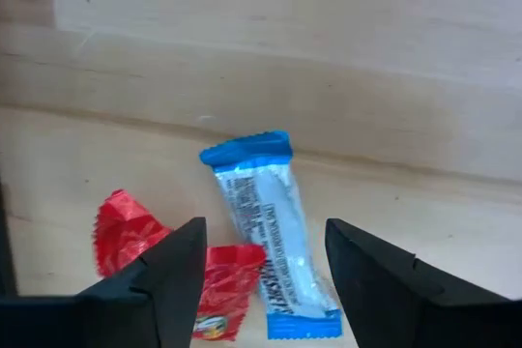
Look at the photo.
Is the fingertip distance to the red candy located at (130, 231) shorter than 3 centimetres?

No.

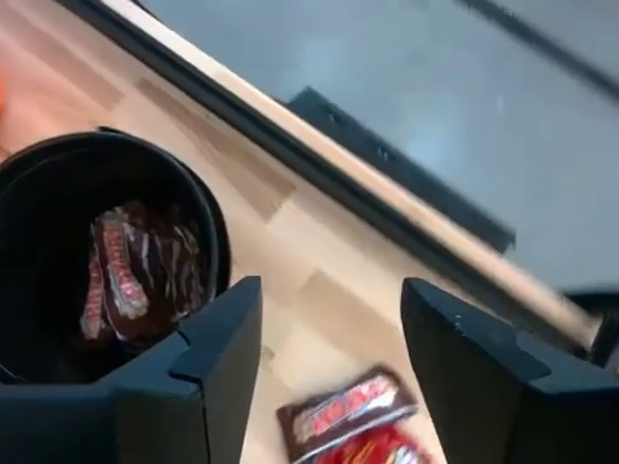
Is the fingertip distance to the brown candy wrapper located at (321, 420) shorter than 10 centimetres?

No.

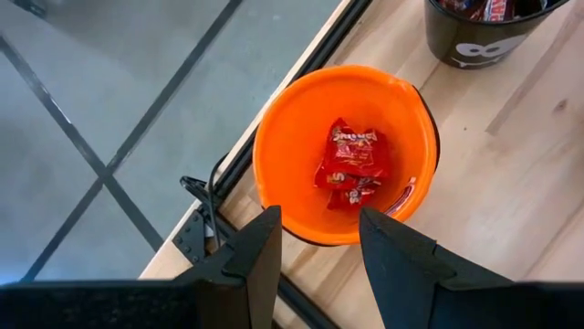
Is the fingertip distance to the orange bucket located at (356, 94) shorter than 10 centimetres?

No.

